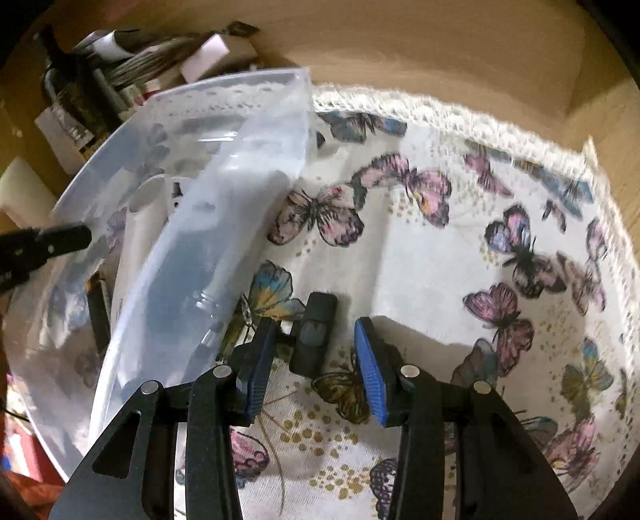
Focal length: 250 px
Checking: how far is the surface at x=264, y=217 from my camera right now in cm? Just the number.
14.6
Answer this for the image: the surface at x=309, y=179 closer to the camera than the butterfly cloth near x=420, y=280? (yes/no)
no
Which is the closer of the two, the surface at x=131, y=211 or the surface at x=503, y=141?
surface at x=131, y=211
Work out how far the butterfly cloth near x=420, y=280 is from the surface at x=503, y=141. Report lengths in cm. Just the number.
19.5
